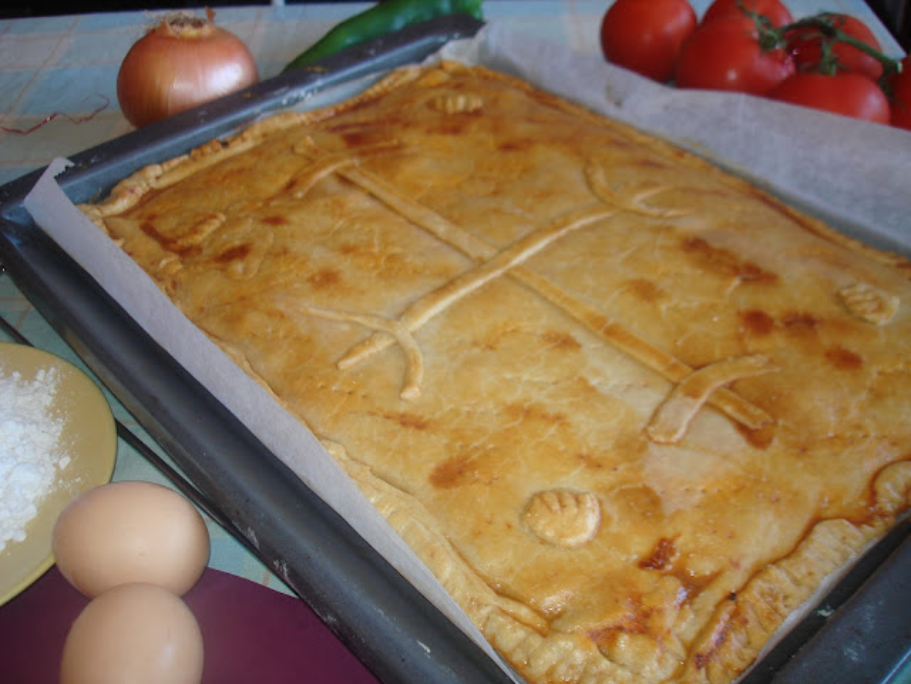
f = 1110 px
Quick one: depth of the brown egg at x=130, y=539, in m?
0.419 m

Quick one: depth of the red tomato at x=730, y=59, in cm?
63.3 cm

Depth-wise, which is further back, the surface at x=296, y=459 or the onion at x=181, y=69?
the onion at x=181, y=69

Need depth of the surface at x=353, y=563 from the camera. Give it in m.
0.417 m

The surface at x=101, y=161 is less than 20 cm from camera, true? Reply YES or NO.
NO

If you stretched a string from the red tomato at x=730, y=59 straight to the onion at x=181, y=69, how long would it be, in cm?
31.2 cm

